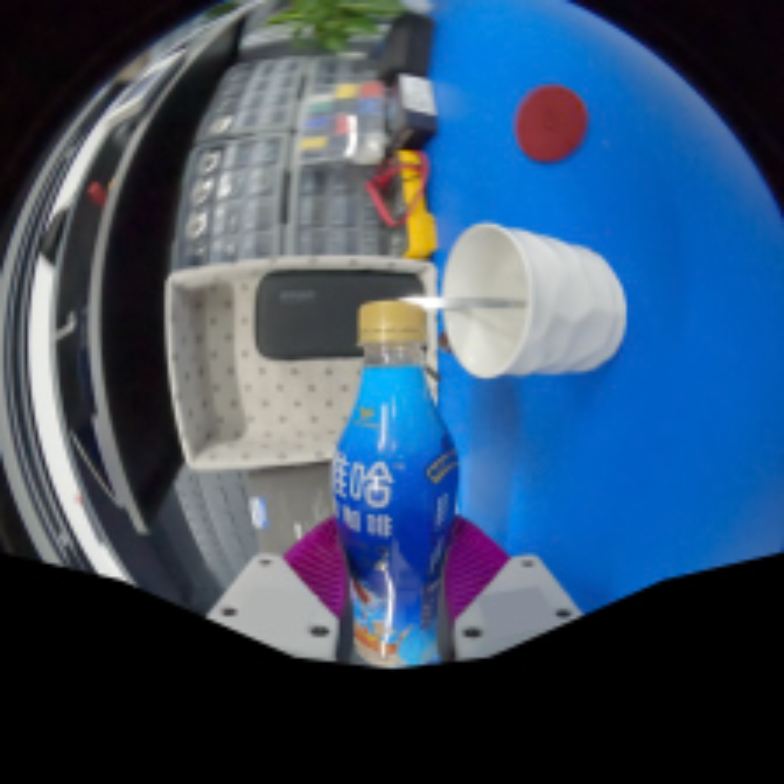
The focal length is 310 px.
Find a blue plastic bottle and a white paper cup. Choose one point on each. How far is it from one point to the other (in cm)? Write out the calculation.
Blue plastic bottle: pixel (393, 491), depth ~ 9.3 cm
White paper cup: pixel (533, 299), depth ~ 11.5 cm
Difference across the image ~ 9.2 cm
Depth difference = 11.5 - 9.3 = 2.2 cm
Distance = sqrt(difference across the image**2 + depth difference**2) = sqrt(9.2**2 + 2.2**2) = 9.5 cm
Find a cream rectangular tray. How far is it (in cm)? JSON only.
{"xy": [274, 404], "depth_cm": 42.3}
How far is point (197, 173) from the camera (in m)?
0.317
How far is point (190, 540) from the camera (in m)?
0.584
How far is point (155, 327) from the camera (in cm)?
41.2
